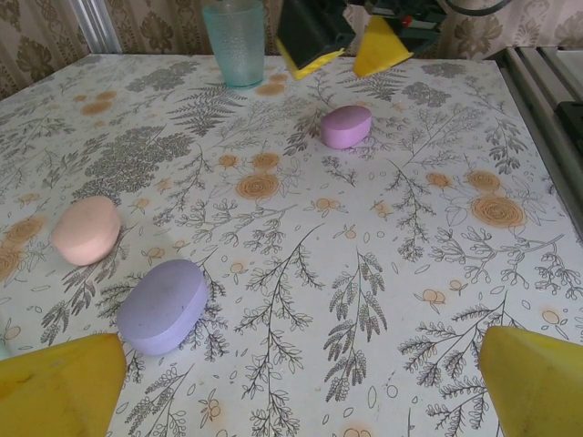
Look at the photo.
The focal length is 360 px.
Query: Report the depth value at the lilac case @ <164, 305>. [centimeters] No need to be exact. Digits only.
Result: 20
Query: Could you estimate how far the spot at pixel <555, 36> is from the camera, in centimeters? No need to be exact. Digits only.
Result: 53
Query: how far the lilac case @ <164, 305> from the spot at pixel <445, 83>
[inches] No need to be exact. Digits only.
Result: 18
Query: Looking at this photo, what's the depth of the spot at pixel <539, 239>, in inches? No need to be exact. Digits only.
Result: 10
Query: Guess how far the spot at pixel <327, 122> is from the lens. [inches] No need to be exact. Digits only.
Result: 14
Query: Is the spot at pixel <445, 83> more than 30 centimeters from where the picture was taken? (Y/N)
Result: Y
